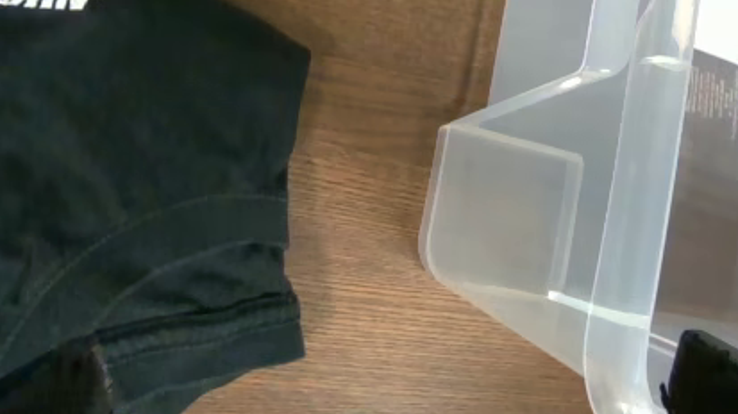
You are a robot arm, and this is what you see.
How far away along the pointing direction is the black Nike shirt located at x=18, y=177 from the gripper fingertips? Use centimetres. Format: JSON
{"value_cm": 7.6}
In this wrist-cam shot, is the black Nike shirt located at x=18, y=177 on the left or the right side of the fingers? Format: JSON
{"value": "left"}
